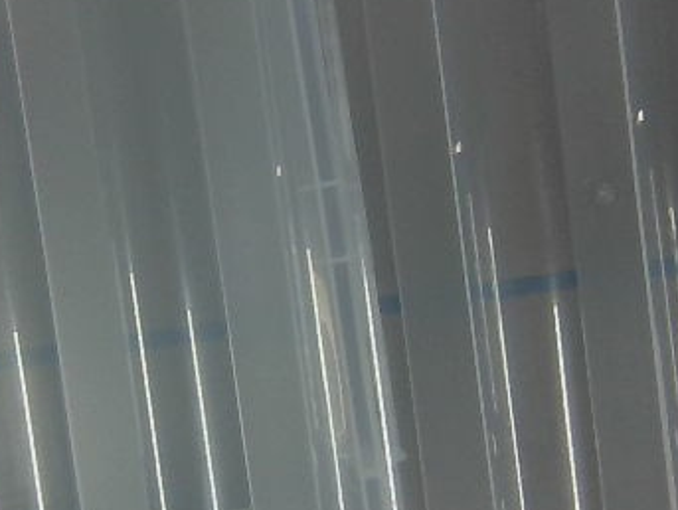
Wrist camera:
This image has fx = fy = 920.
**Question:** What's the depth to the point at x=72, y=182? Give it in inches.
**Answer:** 19.1 inches

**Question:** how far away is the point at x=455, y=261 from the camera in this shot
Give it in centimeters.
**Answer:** 51.7 centimeters

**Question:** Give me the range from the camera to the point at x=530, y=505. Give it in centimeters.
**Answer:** 52.7 centimeters

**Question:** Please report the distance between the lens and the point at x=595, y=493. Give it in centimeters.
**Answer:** 53.1 centimeters

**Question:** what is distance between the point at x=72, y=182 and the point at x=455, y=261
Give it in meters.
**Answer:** 0.214 meters

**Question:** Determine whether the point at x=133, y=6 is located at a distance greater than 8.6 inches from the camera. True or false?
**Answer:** true

